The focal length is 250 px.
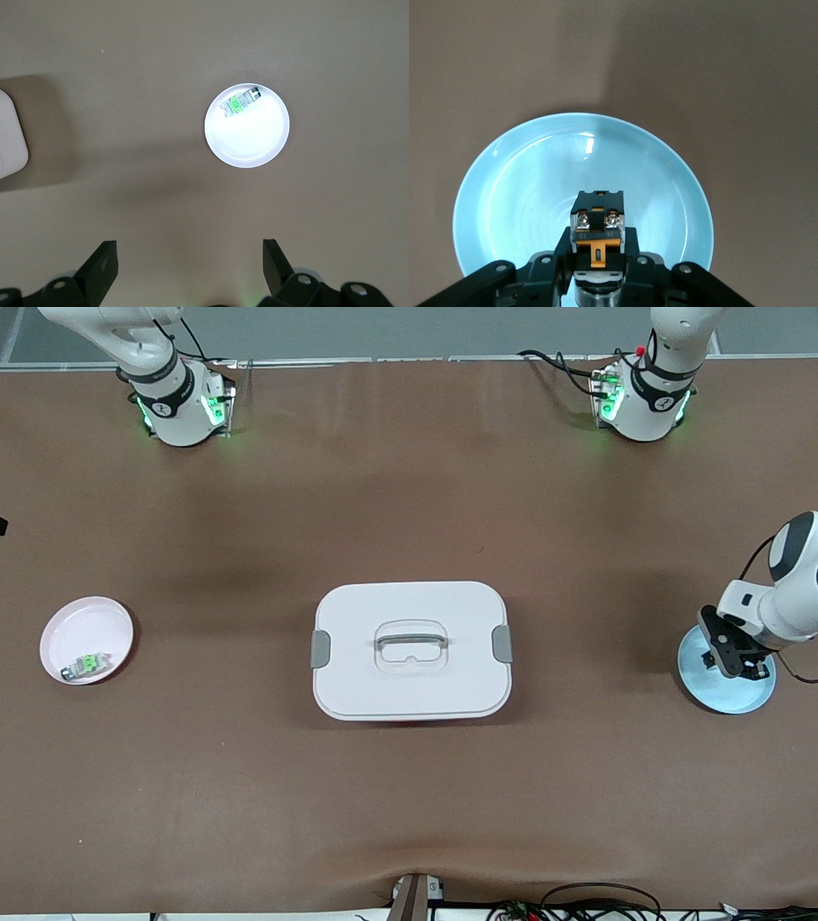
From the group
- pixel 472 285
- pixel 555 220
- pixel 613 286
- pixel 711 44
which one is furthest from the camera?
pixel 555 220

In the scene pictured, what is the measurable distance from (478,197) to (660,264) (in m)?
0.137

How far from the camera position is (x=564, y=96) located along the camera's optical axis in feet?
0.572

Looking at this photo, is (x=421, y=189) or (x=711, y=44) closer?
(x=711, y=44)

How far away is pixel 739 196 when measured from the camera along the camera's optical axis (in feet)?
0.607

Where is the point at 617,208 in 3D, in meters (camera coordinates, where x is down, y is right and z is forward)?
(0.028, 0.001, 0.134)

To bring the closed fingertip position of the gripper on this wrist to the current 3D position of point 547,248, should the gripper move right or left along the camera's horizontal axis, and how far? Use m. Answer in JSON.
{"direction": "left", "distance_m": 0.042}

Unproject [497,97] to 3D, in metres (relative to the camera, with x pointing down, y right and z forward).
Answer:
(-0.042, -0.084, 0.176)

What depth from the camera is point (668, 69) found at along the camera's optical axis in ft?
0.553

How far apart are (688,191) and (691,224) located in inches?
1.05

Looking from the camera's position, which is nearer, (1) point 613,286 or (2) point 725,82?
(1) point 613,286

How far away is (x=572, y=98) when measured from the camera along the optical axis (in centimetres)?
17.5

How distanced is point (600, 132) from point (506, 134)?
6.2cm

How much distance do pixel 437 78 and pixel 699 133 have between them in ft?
0.625

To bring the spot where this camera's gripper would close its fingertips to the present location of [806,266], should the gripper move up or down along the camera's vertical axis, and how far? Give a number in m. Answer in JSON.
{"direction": "down", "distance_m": 0.025}

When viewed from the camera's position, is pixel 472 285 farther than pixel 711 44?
No

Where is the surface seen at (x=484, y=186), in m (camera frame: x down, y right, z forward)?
(0.021, -0.095, 0.178)

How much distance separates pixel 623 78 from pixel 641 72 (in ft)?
0.042

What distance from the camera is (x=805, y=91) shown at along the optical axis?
0.168 metres

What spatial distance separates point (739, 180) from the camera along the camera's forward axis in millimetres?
182

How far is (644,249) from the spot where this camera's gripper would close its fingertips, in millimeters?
42

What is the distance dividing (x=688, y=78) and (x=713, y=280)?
0.411 feet

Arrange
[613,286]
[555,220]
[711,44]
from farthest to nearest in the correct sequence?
1. [555,220]
2. [711,44]
3. [613,286]

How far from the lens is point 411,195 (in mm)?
193

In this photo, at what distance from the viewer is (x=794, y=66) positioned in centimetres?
16.6

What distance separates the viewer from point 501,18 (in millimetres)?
165

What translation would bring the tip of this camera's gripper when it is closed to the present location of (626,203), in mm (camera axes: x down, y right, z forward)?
(-28, 18, 17)
